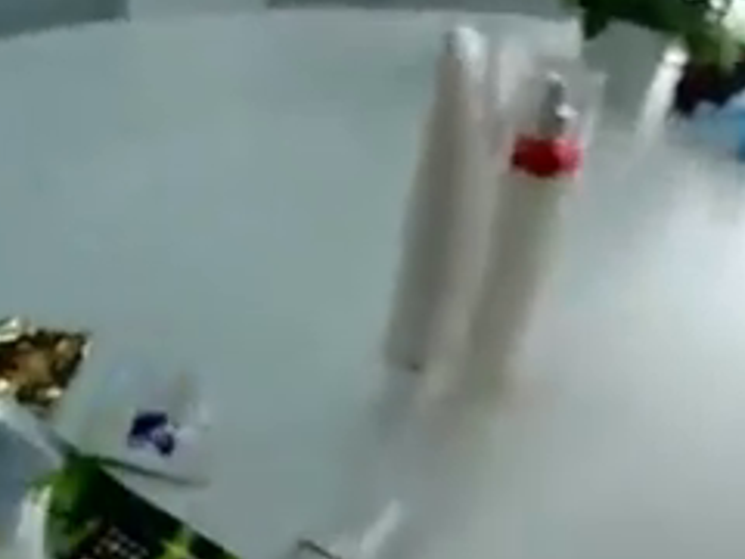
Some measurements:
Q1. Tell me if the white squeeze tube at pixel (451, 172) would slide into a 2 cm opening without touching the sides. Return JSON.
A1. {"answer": false}

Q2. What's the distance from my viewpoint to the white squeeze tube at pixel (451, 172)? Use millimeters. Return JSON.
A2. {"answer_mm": 242}

